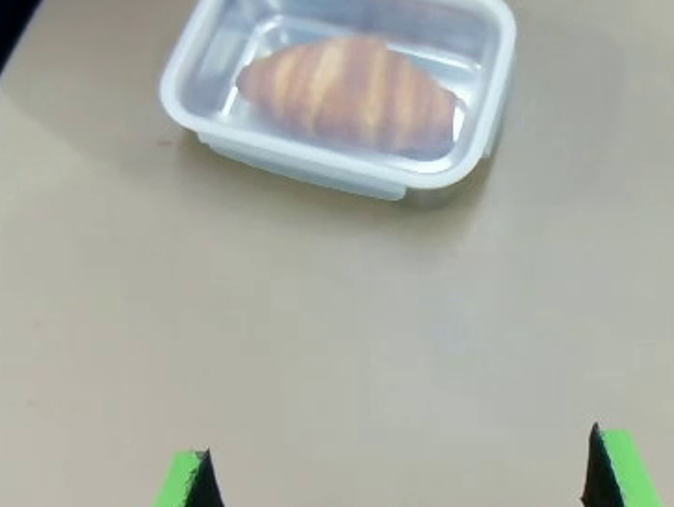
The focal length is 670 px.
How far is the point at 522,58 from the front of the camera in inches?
16.85

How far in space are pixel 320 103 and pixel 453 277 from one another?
0.130m

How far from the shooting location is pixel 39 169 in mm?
449

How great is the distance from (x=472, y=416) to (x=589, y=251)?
0.400 feet

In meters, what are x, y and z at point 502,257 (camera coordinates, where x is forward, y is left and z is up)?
(0.392, -0.098, -0.002)

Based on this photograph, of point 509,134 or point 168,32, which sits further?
point 168,32

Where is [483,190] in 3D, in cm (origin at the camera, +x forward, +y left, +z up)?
(40.5, -8.9, 3.9)

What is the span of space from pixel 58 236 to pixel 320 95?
0.200m

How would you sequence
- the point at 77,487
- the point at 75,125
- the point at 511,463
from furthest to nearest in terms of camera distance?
the point at 75,125
the point at 77,487
the point at 511,463

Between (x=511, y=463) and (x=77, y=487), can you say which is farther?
(x=77, y=487)

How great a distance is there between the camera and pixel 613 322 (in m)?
0.373

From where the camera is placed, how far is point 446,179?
0.350 meters

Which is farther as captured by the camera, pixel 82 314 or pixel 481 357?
pixel 82 314

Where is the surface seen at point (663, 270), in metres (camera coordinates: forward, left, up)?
(0.378, -0.198, -0.010)

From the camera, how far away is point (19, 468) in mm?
393

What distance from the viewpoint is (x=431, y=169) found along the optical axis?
0.362 m

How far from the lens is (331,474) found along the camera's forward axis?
36.9 centimetres

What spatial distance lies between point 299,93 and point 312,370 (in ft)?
0.540

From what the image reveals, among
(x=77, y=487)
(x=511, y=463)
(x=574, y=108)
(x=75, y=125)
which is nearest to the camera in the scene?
(x=511, y=463)

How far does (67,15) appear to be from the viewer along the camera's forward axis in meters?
0.486

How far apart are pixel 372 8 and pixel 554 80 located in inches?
5.07

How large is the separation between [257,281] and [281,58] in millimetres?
139

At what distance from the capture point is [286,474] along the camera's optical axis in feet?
1.222
